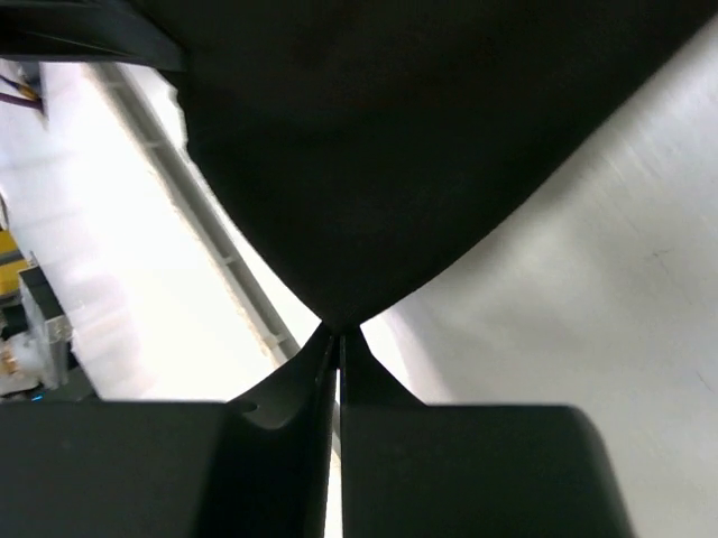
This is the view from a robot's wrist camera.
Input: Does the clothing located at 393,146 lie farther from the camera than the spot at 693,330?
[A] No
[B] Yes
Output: B
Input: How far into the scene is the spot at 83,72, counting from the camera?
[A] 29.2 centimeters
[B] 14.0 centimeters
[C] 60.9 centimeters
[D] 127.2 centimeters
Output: A
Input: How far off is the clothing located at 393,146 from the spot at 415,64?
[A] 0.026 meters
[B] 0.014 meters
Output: A
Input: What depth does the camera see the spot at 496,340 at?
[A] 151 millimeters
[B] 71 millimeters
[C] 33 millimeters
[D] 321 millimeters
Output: A
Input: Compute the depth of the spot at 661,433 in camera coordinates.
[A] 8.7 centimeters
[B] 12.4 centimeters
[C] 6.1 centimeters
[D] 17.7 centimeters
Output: B
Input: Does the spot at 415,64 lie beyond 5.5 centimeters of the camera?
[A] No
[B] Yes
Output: B
